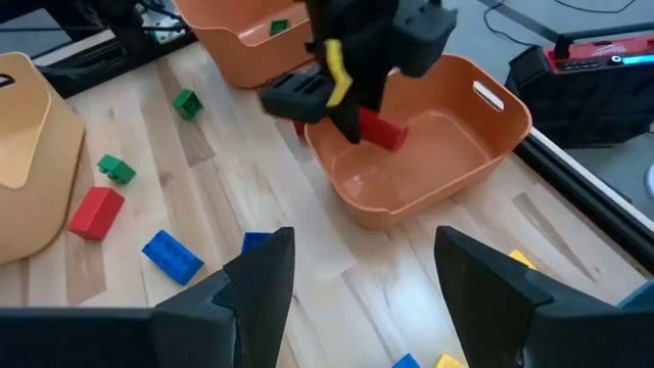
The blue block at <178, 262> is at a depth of 359 mm.
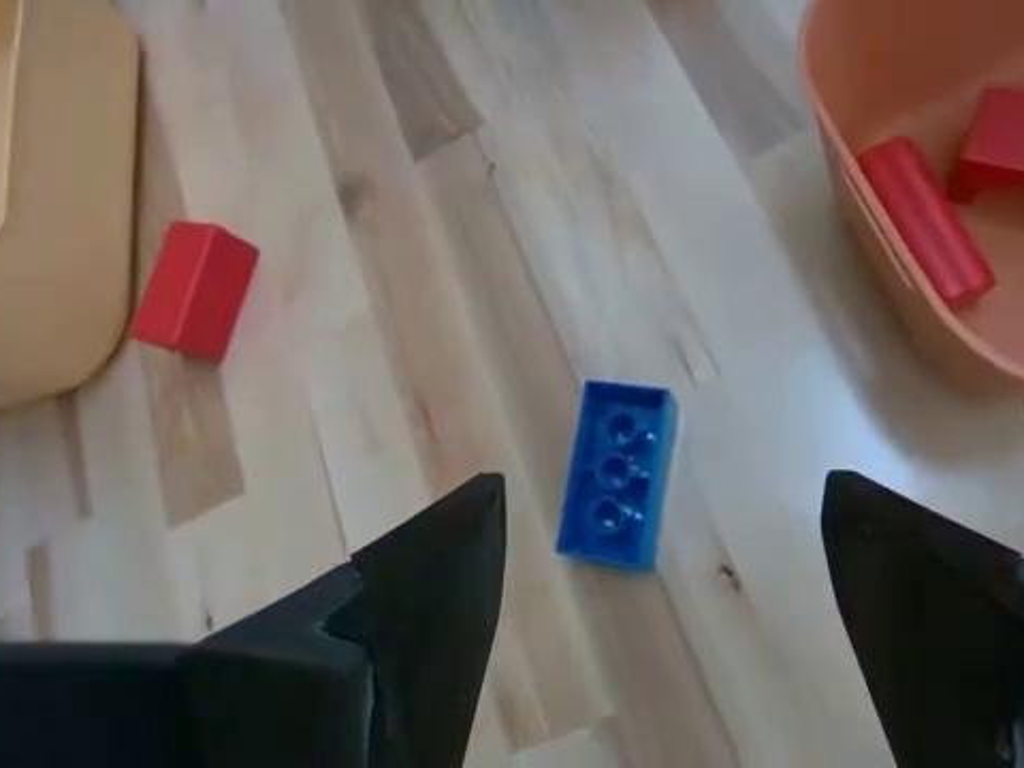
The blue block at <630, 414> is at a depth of 252 mm.
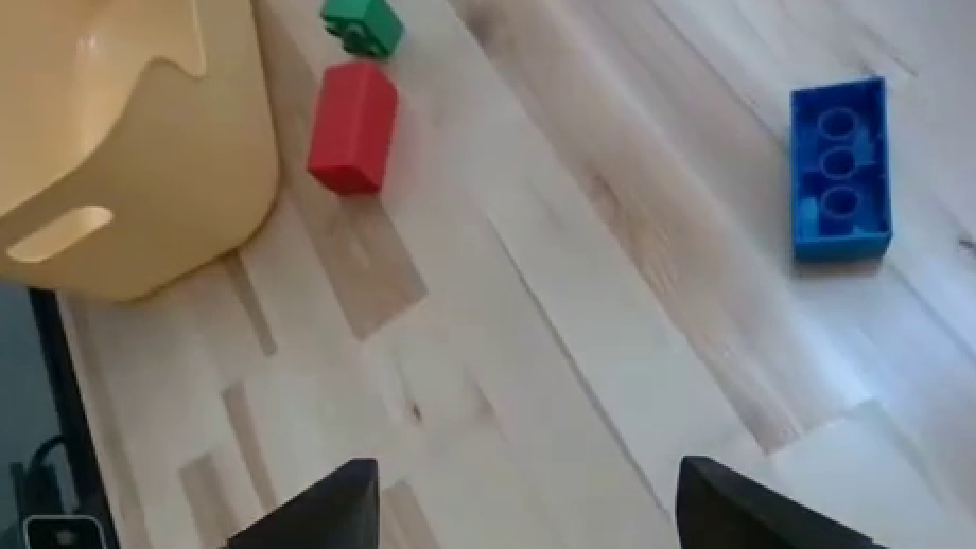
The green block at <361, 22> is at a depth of 364 mm.
